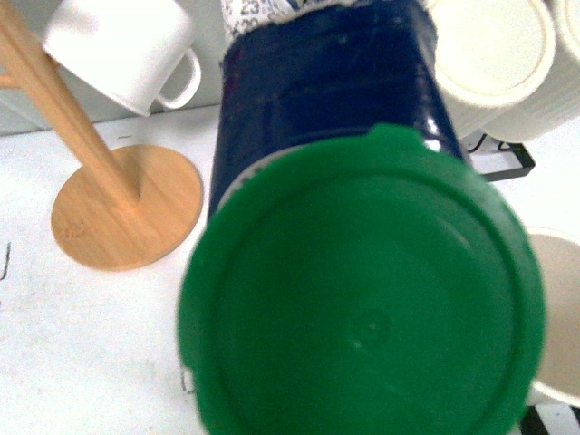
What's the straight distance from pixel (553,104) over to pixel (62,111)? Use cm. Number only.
30.3
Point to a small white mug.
(122,46)
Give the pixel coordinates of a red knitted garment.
No red knitted garment in view.
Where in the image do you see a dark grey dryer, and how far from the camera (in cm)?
Not in this picture.
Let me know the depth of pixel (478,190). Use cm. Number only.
6.1
